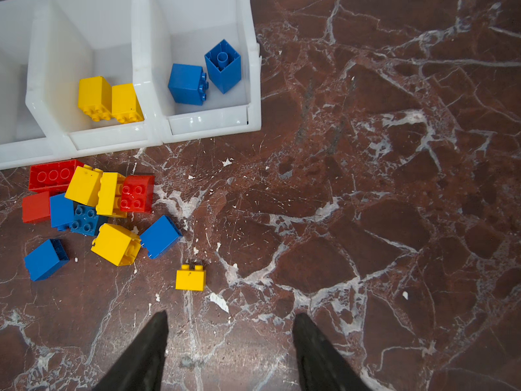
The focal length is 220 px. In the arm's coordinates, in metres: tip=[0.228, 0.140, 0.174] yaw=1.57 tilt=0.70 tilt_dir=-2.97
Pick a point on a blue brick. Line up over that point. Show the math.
Blue brick: pixel (162, 234)
Where the gripper would land: (245, 275)
Error right in the picture ~ -0.096 m
Error up in the picture ~ 0.044 m
Picture right, in the arm's axes = (cos(yaw), sin(yaw)) = (cos(1.57), sin(1.57)) = (0.001, 1.000)
Picture up, in the arm's axes = (-sin(yaw), cos(yaw)) = (-1.000, 0.001)
Move = error right * picture right + error up * picture up = -0.096 * (0.001, 1.000) + 0.044 * (-1.000, 0.001) = (-0.044, -0.096) m
New position = tip + move = (0.228, 0.140) + (-0.044, -0.096) = (0.184, 0.044) m
Length of the move = sqrt((-0.044)**2 + (-0.096)**2) = 0.106 m
Lined up already (within 0.02 m)? 0.106 >= 0.02, so no
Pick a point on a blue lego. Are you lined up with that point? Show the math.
Blue lego: pixel (188, 84)
Where the gripper would land: (245, 275)
Error right in the picture ~ -0.063 m
Error up in the picture ~ 0.212 m
Picture right, in the arm's axes = (cos(yaw), sin(yaw)) = (cos(1.57), sin(1.57)) = (0.001, 1.000)
Picture up, in the arm's axes = (-sin(yaw), cos(yaw)) = (-1.000, 0.001)
Move = error right * picture right + error up * picture up = -0.063 * (0.001, 1.000) + 0.212 * (-1.000, 0.001) = (-0.212, -0.063) m
New position = tip + move = (0.228, 0.140) + (-0.212, -0.063) = (0.016, 0.077) m
Length of the move = sqrt((-0.212)**2 + (-0.063)**2) = 0.221 m
Lined up (within 0.02 m)? 0.221 >= 0.02, so no
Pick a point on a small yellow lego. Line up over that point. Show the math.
Small yellow lego: pixel (117, 245)
Where the gripper would land: (245, 275)
Error right in the picture ~ -0.142 m
Error up in the picture ~ 0.032 m
Picture right, in the arm's axes = (cos(yaw), sin(yaw)) = (cos(1.57), sin(1.57)) = (0.001, 1.000)
Picture up, in the arm's axes = (-sin(yaw), cos(yaw)) = (-1.000, 0.001)
Move = error right * picture right + error up * picture up = -0.142 * (0.001, 1.000) + 0.032 * (-1.000, 0.001) = (-0.032, -0.142) m
New position = tip + move = (0.228, 0.140) + (-0.032, -0.142) = (0.196, -0.002) m
Length of the move = sqrt((-0.032)**2 + (-0.142)**2) = 0.146 m
Lined up already (within 0.02 m)? 0.146 >= 0.02, so no
